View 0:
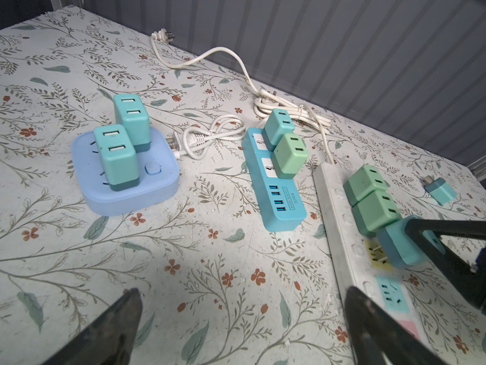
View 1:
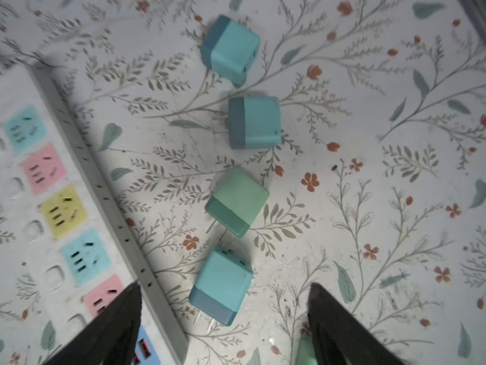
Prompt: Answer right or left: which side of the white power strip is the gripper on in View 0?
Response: Left.

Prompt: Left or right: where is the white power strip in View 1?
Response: Left.

